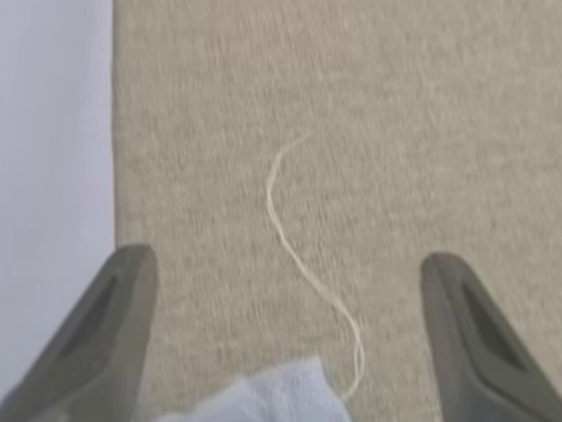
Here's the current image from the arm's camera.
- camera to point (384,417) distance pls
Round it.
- 0.16 metres
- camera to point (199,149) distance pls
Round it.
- 0.19 metres
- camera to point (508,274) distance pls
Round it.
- 0.18 metres
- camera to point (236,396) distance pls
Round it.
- 0.16 metres
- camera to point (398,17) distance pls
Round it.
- 0.22 metres
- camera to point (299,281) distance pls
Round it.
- 0.18 metres
